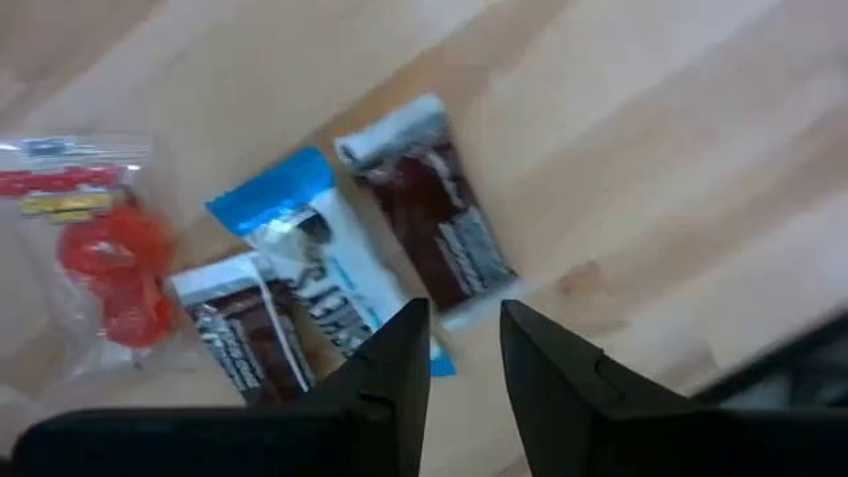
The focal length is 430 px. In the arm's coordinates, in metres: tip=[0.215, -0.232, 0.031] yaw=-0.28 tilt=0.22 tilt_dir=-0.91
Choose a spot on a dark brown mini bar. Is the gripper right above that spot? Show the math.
Dark brown mini bar: pixel (437, 227)
Where the gripper would land: (443, 261)
Offset right in the image ≈ -0.001 m
Offset up in the image ≈ 0.011 m
Image right, in the arm's axes = (cos(yaw), sin(yaw)) = (cos(-0.28), sin(-0.28)) = (0.961, -0.276)
Image up, in the arm's axes = (-sin(yaw), cos(yaw)) = (0.276, 0.961)
Move = offset right × image right + offset up × image up = -0.001 × (0.961, -0.276) + 0.011 × (0.276, 0.961) = (0.002, 0.011) m
Goal = tip + move = (0.215, -0.232) + (0.002, 0.011) = (0.217, -0.221) m
Length of the move = √(0.002² + 0.011²) = 0.011 m
Lined up (within 0.02 m)? 0.011 < 0.02, so yes
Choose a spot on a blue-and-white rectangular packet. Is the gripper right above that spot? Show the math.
Blue-and-white rectangular packet: pixel (312, 259)
Where the gripper would land: (443, 261)
Offset right in the image ≈ -0.039 m
Offset up in the image ≈ 0.006 m
Image right, in the arm's axes = (cos(yaw), sin(yaw)) = (cos(-0.28), sin(-0.28)) = (0.961, -0.276)
Image up, in the arm's axes = (-sin(yaw), cos(yaw)) = (0.276, 0.961)
Move = offset right × image right + offset up × image up = -0.039 × (0.961, -0.276) + 0.006 × (0.276, 0.961) = (-0.036, 0.017) m
Goal = tip + move = (0.215, -0.232) + (-0.036, 0.017) = (0.179, -0.215) m
Length of the move = √((-0.036)² + 0.017²) = 0.040 m
Lined up (within 0.02 m)? 0.040 ≥ 0.02, so no
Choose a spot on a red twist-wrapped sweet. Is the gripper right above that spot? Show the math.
Red twist-wrapped sweet: pixel (114, 259)
Where the gripper would land: (443, 261)
Offset right in the image ≈ -0.095 m
Offset up in the image ≈ 0.007 m
Image right, in the arm's axes = (cos(yaw), sin(yaw)) = (cos(-0.28), sin(-0.28)) = (0.961, -0.276)
Image up, in the arm's axes = (-sin(yaw), cos(yaw)) = (0.276, 0.961)
Move = offset right × image right + offset up × image up = -0.095 × (0.961, -0.276) + 0.007 × (0.276, 0.961) = (-0.089, 0.033) m
Goal = tip + move = (0.215, -0.232) + (-0.089, 0.033) = (0.126, -0.199) m
Length of the move = √((-0.089)² + 0.033²) = 0.095 m
Lined up (within 0.02 m)? 0.095 ≥ 0.02, so no
